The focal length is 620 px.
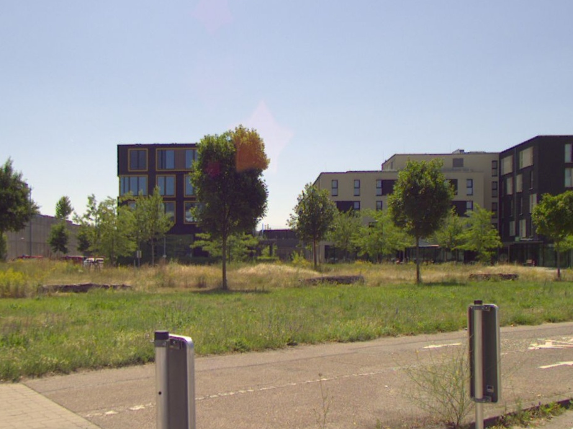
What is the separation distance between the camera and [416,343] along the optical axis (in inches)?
397

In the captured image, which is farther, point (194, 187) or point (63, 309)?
point (194, 187)

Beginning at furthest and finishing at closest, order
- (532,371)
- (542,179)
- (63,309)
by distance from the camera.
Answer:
(542,179)
(63,309)
(532,371)

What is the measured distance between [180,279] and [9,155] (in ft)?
104

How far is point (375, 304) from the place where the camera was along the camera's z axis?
17028mm

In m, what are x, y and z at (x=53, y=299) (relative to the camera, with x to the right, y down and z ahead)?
(-7.15, 2.51, 18.10)

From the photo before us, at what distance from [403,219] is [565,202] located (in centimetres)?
1228

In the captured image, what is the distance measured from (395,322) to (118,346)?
568 cm

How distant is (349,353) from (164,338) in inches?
103

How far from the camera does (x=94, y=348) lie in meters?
7.90

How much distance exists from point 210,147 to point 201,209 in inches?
107

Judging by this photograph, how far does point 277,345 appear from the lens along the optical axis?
9243mm

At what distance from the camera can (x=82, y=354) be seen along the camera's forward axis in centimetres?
745

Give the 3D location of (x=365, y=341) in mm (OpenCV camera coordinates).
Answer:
(1208, 1940, 9803)

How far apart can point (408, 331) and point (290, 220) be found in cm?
3623

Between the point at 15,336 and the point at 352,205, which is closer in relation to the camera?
the point at 15,336

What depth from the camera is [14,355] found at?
22.1ft

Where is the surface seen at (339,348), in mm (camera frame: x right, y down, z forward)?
(759, 1925, 9197)

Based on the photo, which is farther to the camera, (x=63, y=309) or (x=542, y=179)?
(x=542, y=179)

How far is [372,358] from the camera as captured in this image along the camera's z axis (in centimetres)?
845

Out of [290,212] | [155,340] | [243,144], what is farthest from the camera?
[290,212]

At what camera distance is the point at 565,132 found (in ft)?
273

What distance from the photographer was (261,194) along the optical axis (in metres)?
26.6
